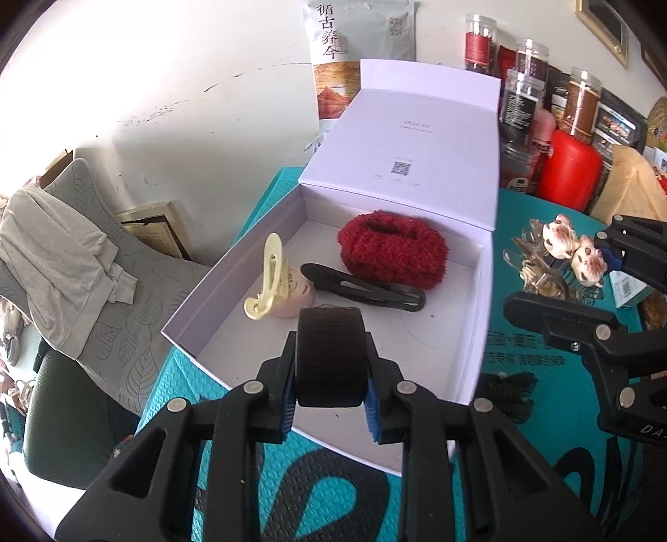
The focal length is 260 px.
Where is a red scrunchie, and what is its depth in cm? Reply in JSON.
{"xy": [392, 250], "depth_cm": 25.0}
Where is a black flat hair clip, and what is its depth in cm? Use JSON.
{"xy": [363, 288], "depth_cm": 27.1}
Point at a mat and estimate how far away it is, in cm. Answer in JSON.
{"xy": [538, 209], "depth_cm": 30.3}
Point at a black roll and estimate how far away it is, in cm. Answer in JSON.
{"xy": [332, 357], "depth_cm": 8.8}
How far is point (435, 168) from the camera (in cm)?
28.6
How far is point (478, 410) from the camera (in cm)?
5.9
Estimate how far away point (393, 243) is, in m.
0.25
